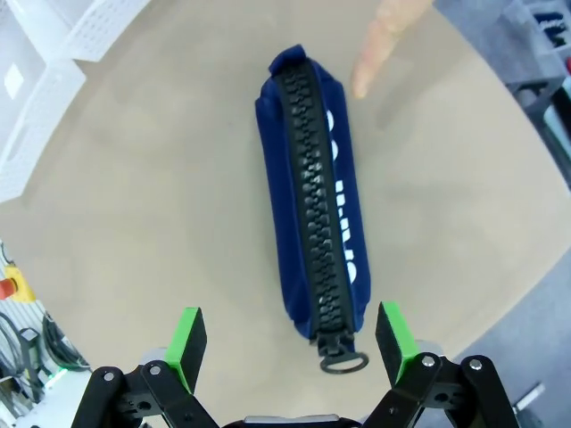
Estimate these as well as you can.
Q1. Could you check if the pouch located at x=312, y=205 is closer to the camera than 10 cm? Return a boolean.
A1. False

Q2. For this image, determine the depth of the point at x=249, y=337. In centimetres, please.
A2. 32.2 cm

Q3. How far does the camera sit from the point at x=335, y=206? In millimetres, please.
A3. 195 mm

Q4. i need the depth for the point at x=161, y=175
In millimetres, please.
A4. 303 mm

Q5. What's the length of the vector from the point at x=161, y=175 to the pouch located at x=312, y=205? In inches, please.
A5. 7.1 in

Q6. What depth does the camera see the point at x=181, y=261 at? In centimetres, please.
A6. 31.7 cm

